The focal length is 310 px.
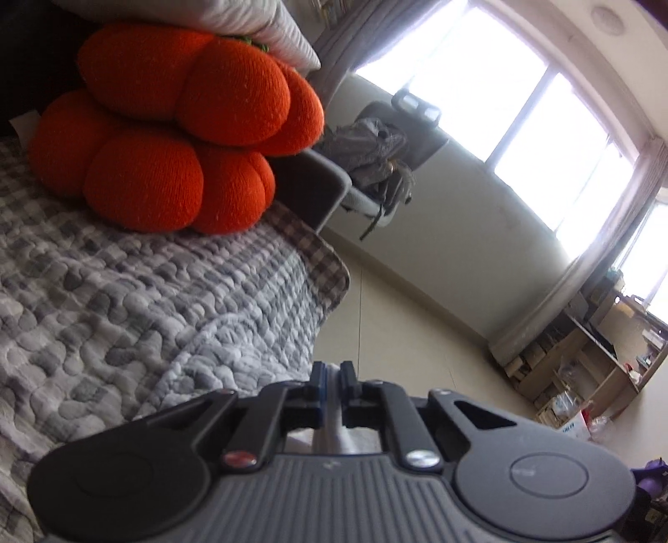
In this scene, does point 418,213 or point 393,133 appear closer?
point 393,133

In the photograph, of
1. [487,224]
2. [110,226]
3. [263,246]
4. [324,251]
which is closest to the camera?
[110,226]

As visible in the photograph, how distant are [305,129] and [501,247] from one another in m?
2.11

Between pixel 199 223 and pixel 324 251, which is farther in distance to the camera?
pixel 324 251

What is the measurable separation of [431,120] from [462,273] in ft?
3.73

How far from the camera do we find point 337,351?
112.1 centimetres

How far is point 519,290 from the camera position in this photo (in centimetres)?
211.3

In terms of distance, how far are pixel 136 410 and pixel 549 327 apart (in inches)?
102.34

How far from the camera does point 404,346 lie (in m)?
1.52

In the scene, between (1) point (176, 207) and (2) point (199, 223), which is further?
(2) point (199, 223)

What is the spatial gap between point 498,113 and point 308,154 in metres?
1.99

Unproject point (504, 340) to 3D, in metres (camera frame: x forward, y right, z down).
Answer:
(2.118, 1.337, 0.352)

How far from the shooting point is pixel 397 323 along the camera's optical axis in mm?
1706

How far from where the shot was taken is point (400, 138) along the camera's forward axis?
1349 millimetres

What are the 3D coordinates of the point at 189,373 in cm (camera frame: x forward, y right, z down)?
(17.0, -8.4, 4.7)

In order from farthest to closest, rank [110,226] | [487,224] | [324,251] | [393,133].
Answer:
[487,224] > [393,133] > [324,251] > [110,226]

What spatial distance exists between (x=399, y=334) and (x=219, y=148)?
54.92 inches

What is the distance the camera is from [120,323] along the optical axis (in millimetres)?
174

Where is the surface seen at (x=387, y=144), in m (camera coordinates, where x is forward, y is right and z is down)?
(1.309, 0.262, -0.691)

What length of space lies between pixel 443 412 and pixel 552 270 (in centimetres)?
260.4

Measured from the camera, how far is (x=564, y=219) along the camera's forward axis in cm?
189.4

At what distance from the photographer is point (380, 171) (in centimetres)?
131.4

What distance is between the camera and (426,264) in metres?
2.14
